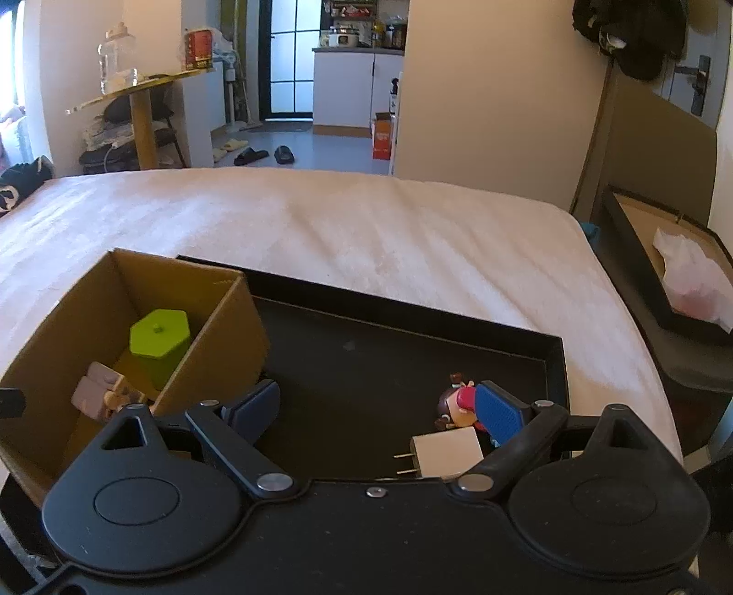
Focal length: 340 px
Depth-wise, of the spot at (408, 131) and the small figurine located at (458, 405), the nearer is the small figurine located at (458, 405).
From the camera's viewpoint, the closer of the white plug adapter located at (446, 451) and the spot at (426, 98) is the white plug adapter located at (446, 451).
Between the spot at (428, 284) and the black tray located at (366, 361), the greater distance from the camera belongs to the spot at (428, 284).
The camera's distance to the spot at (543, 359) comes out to 291 millimetres.
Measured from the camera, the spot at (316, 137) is 2491 millimetres away.
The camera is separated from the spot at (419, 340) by 307 millimetres.
